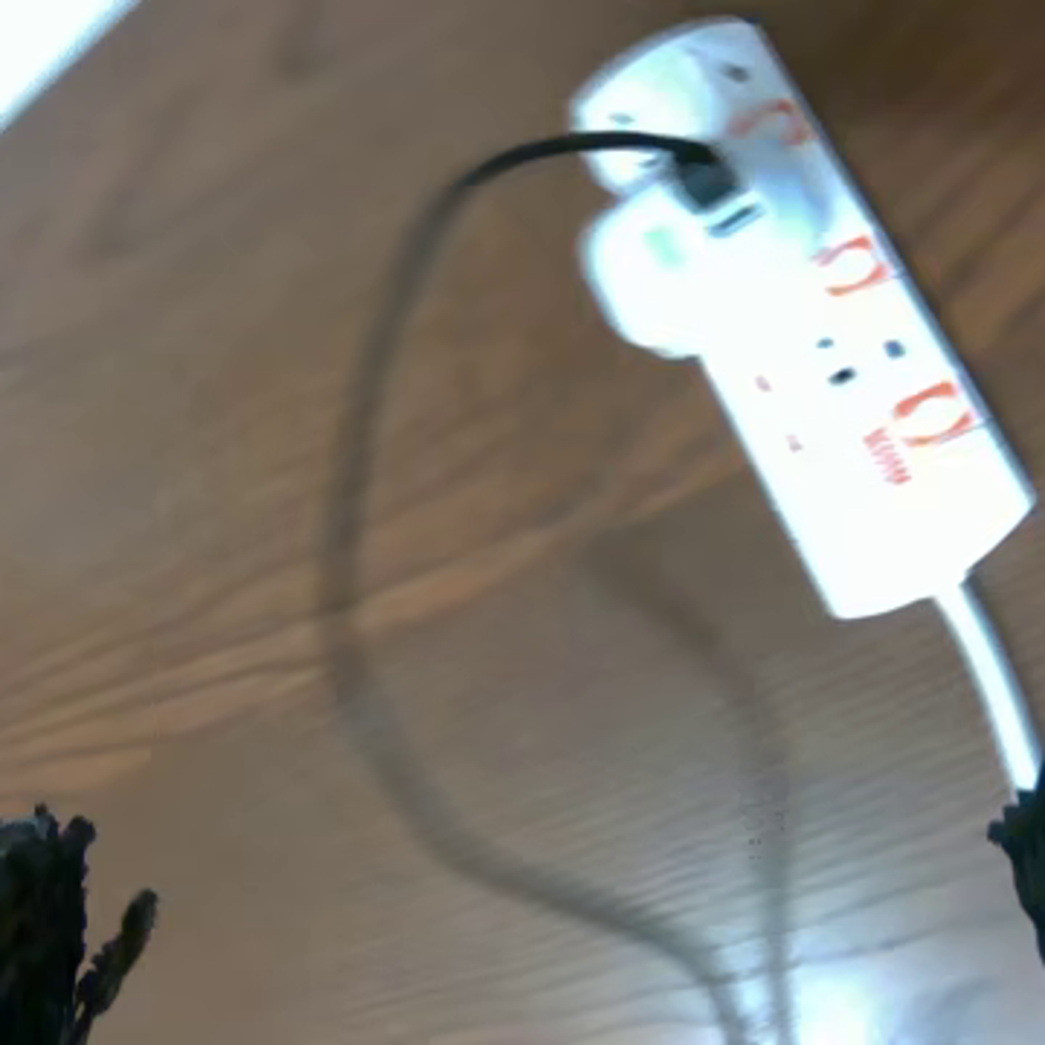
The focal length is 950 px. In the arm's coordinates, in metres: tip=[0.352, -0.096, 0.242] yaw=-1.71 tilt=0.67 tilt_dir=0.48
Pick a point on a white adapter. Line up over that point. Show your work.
White adapter: at (750, 280)
Going straight down, the gripper lands at: (819, 689)
Error right in the picture ≈ -0.009 m
Error up in the picture ≈ 0.123 m
Picture right, in the arm's axes = (cos(yaw), sin(yaw)) = (cos(-1.71), sin(-1.71)) = (-0.139, -0.990)
Picture up, in the arm's axes = (-sin(yaw), cos(yaw)) = (0.990, -0.139)
Move = error right · picture right + error up · picture up = -0.009 · (-0.139, -0.990) + 0.123 · (0.990, -0.139) = (0.123, -0.008) m
New position = tip + move = (0.352, -0.096) + (0.123, -0.008) = (0.475, -0.104) m
Distance to move = √(0.123² + (-0.008)²) = 0.123 m
Already lined up (within 0.02 m)? 0.123 ≥ 0.02, so no
